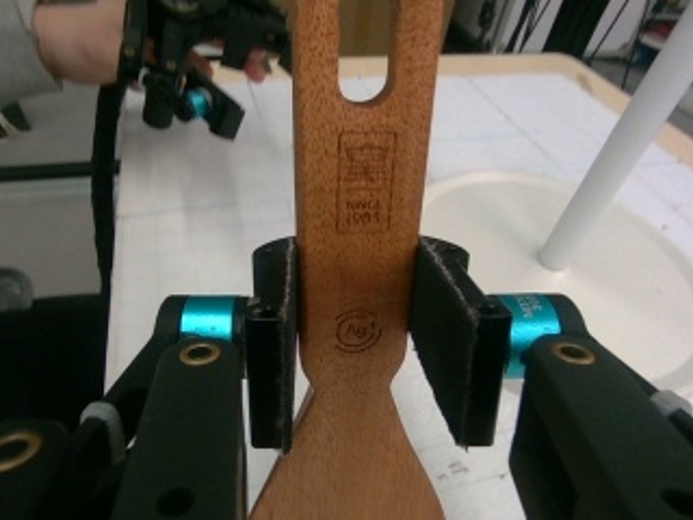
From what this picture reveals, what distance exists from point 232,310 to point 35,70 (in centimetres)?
31.4

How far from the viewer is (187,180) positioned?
0.357 metres

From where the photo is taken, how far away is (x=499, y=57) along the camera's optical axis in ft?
2.094

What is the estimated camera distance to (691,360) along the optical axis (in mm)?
276

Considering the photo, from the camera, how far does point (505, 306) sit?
75 millimetres

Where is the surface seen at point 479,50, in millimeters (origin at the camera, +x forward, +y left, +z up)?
(2073, -569, 902)

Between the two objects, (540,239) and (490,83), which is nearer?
(540,239)

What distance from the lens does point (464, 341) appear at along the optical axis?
7.5cm

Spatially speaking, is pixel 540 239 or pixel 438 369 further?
pixel 540 239

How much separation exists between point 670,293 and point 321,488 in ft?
0.982

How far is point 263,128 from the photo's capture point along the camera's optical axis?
42.2 centimetres

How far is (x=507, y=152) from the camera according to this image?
0.444 meters

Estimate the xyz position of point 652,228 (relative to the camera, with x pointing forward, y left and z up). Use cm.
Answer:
(36.5, -22.5, 2.3)

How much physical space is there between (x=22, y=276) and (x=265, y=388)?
0.437 meters

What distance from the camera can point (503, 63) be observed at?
62.1 cm

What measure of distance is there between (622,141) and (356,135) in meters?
0.226

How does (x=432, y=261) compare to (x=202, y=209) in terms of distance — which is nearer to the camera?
(x=432, y=261)

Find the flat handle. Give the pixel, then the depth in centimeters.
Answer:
[358, 248], 9.3 centimeters
